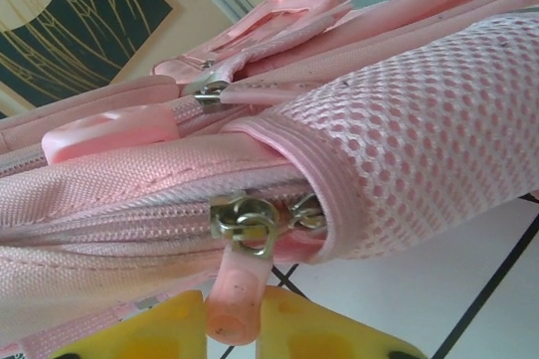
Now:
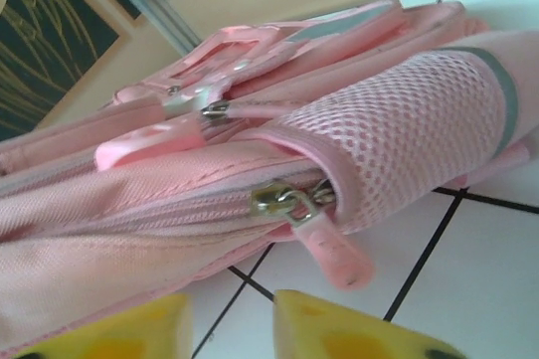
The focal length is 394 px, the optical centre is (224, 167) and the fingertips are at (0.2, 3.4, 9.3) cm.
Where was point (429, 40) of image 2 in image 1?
[513, 1]
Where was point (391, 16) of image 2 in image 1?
out of view
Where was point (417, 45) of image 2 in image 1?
[493, 8]
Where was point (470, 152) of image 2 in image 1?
out of view
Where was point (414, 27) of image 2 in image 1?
out of view
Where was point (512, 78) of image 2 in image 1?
out of view
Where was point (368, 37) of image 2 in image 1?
[430, 1]
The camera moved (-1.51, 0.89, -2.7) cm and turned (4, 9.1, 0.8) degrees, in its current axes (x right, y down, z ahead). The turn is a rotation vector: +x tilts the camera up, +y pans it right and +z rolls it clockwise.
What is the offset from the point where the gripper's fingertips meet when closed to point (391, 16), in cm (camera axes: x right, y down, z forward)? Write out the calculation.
Match in image 1: out of view, so can't triangulate
Depth by eye ≈ 23.5 cm
Right of the camera ≈ 10.1 cm
Down from the camera ≈ -9.1 cm
Offset = (right, down, depth) − fingertips = (10.1, -9.1, 23.5) − (0.2, 3.4, 9.3) = (9.9, -12.5, 14.2) cm
If I closed now, would that point be between the fingertips? no
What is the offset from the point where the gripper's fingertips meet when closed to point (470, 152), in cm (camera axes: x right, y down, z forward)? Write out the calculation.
Match in image 1: out of view, so can't triangulate
Depth by eye ≈ 13.2 cm
Right of the camera = (x − centre x) × depth ÷ focal length = (470 − 224) × 13.2 ÷ 394 = 8.2 cm
Down from the camera = (y − centre y) × depth ÷ focal length = (152 − 167) × 13.2 ÷ 394 = -0.5 cm
Offset = (right, down, depth) − fingertips = (8.2, -0.5, 13.2) − (0.2, 3.4, 9.3) = (8.0, -3.9, 3.9) cm
If I closed now, would that point be between the fingertips? no
